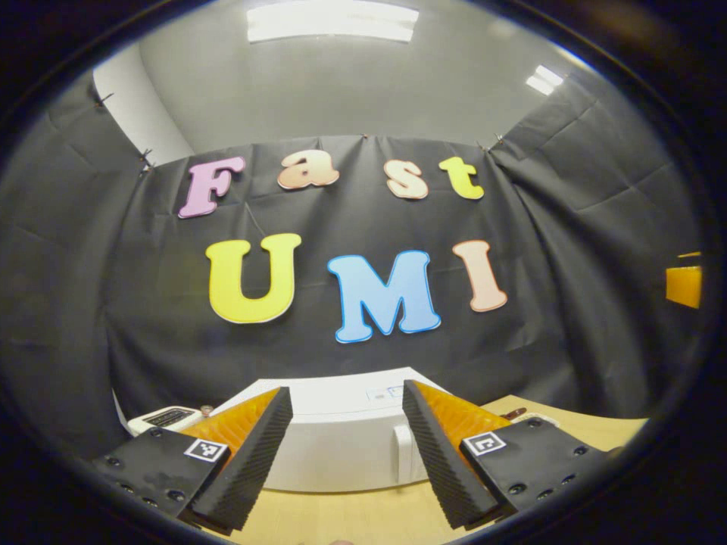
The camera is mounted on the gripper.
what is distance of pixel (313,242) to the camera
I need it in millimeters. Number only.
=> 820
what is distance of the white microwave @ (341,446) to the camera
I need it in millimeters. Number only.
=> 282
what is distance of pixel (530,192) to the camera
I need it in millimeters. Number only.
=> 996
